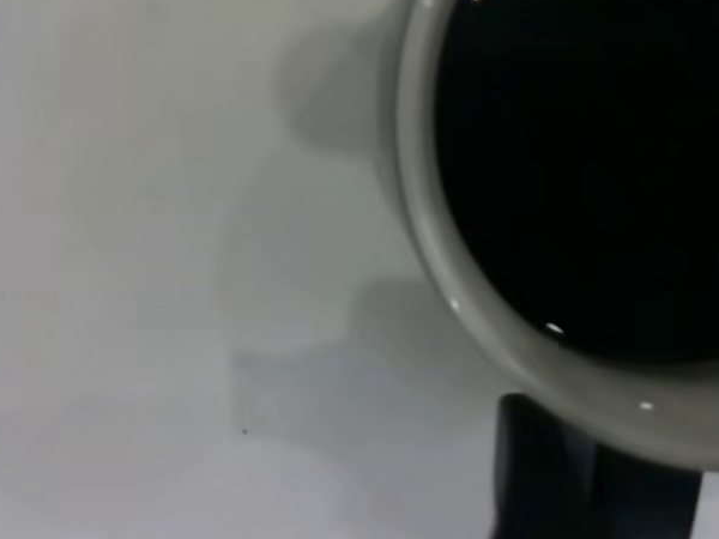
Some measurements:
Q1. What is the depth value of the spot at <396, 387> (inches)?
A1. 7.9 in

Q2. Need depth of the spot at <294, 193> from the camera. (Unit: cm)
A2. 19.2 cm

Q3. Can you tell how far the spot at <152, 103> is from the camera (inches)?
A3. 7.6 in

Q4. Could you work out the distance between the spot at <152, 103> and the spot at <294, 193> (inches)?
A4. 1.7 in

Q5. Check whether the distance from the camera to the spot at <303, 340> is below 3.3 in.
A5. no

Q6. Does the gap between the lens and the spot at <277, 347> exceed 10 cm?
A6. yes

